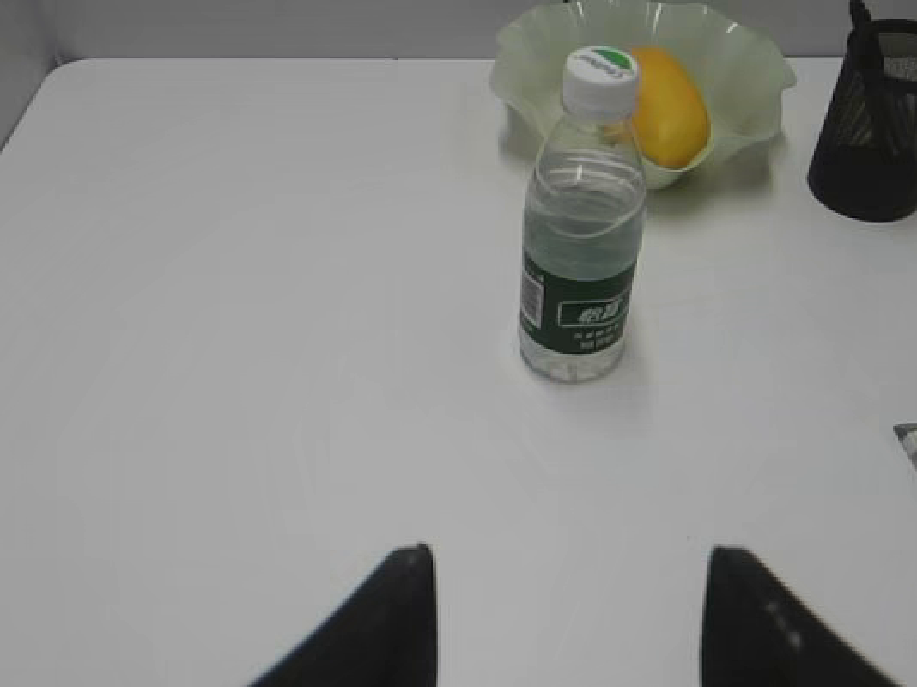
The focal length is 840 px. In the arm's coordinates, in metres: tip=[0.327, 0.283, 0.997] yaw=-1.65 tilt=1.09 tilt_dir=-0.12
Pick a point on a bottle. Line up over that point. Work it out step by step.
Bottle: pixel (586, 193)
Spot straight below the gripper: below the picture
Error right in the picture ≈ 0.020 m
Error up in the picture ≈ 0.260 m
Picture right, in the arm's axes = (cos(yaw), sin(yaw)) = (cos(-1.65), sin(-1.65)) = (-0.079, -0.997)
Picture up, in the arm's axes = (-sin(yaw), cos(yaw)) = (0.997, -0.079)
Move = error right × picture right + error up × picture up = 0.020 × (-0.079, -0.997) + 0.260 × (0.997, -0.079) = (0.258, -0.040) m
New position = tip + move = (0.327, 0.283) + (0.258, -0.040) = (0.585, 0.243) m
Length of the move = √(0.258² + (-0.040)²) = 0.261 m
Lined up before moving (within 0.02 m)? 0.261 ≥ 0.02, so no
